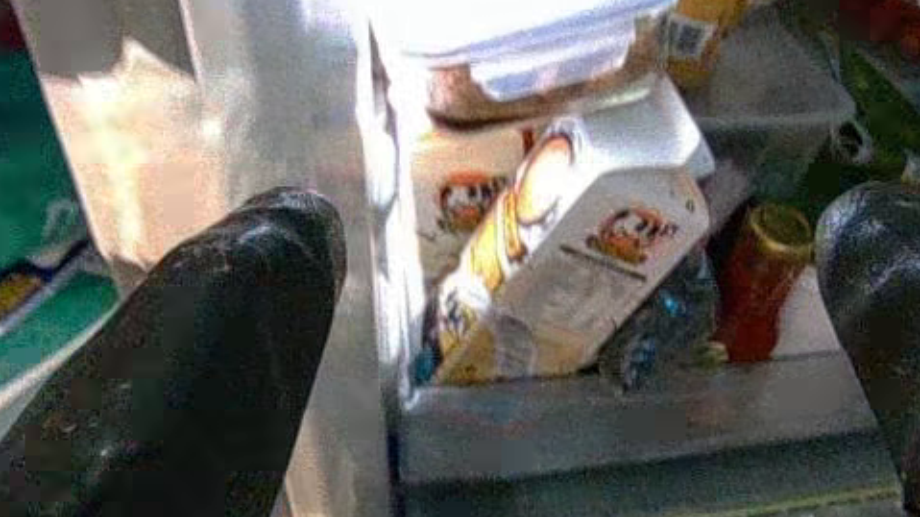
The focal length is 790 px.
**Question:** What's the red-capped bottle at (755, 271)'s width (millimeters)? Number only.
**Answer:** 38

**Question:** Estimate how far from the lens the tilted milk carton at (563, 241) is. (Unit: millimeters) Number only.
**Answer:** 365

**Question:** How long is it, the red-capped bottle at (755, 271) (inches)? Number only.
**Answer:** 3.7

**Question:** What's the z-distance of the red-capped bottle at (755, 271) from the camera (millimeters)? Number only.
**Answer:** 420

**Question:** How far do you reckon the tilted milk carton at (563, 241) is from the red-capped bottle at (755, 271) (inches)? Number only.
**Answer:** 4.7

